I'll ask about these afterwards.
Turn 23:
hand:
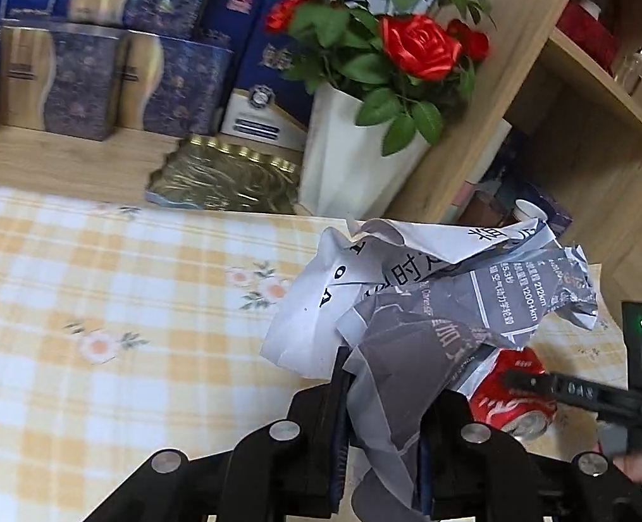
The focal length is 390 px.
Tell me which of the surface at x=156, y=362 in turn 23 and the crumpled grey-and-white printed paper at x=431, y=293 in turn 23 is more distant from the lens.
The surface at x=156, y=362 in turn 23
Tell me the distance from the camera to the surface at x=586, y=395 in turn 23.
23.6 cm
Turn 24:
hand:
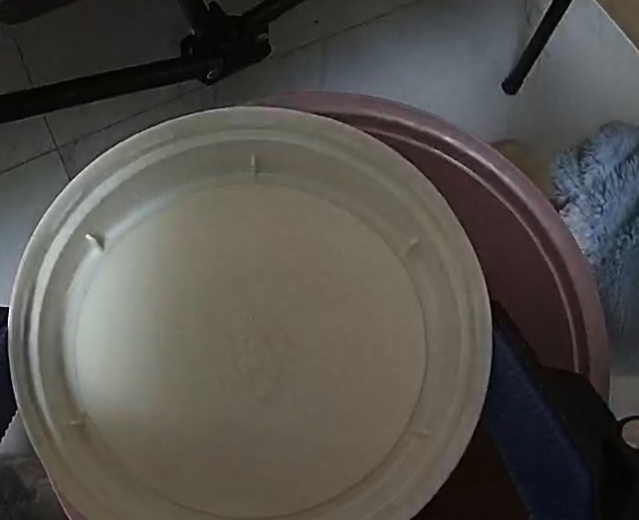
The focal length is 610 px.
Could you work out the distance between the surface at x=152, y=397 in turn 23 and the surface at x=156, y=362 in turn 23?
3.0 cm
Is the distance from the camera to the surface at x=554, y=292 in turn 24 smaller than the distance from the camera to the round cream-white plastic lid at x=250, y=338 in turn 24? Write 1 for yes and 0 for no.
0
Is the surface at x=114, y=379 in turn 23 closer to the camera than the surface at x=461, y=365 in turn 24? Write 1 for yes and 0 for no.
0
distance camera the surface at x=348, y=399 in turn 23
9.4 cm
